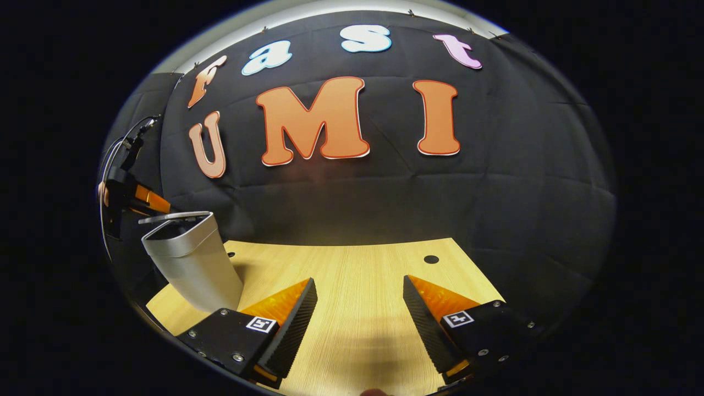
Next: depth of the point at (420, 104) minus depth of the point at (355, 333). ~183 millimetres
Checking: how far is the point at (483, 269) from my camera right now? ~661 millimetres
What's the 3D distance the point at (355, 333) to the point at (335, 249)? ~389 millimetres
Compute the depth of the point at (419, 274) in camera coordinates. ~462 millimetres
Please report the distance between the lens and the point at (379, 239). ~645 millimetres
